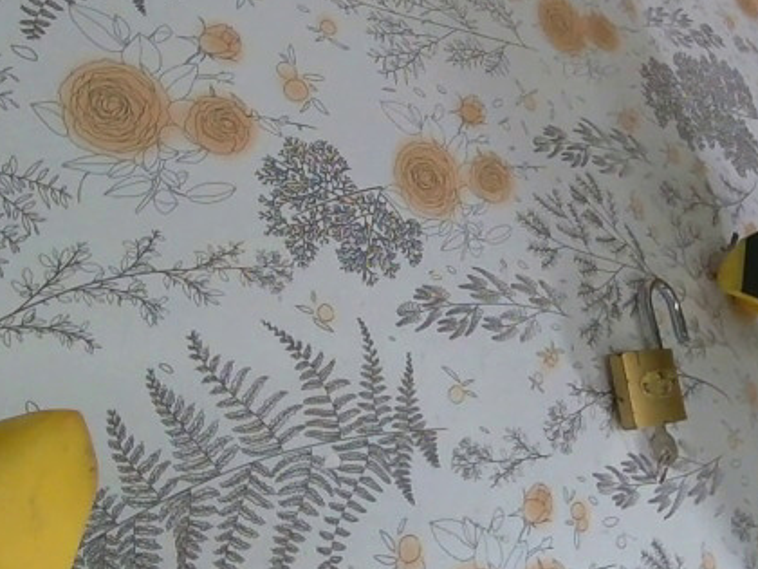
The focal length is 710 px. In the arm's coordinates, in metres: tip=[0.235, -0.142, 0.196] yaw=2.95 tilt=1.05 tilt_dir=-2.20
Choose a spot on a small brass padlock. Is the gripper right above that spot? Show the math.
Small brass padlock: at (645, 383)
Going straight down, the gripper lands at: (113, 489)
Offset right in the picture ≈ 0.253 m
Offset up in the picture ≈ 0.053 m
Picture right, in the arm's axes = (cos(yaw), sin(yaw)) = (cos(2.95), sin(2.95)) = (-0.982, 0.190)
Picture up, in the arm's axes = (-sin(yaw), cos(yaw)) = (-0.190, -0.982)
Move = offset right × picture right + offset up × picture up = 0.253 × (-0.982, 0.190) + 0.053 × (-0.190, -0.982) = (-0.259, -0.004) m
New position = tip + move = (0.235, -0.142) + (-0.259, -0.004) = (-0.024, -0.146) m
Length of the move = √((-0.259)² + (-0.004)²) = 0.259 m
Lined up (within 0.02 m)? 0.259 ≥ 0.02, so no
